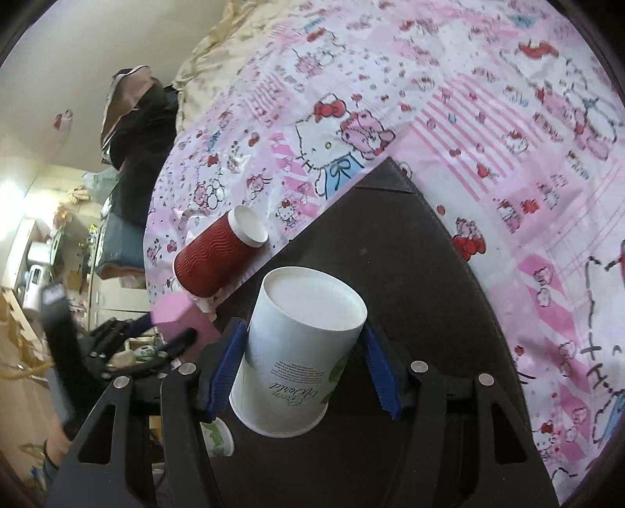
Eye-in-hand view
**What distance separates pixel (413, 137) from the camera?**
17.5 centimetres

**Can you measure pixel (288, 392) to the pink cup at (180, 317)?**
15.8 centimetres

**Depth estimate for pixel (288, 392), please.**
10.4 centimetres

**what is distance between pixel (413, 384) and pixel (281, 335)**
5.7 centimetres

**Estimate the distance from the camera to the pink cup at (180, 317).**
21.2 centimetres

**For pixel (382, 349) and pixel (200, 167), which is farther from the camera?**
pixel (200, 167)

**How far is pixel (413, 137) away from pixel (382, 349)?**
18.0 centimetres

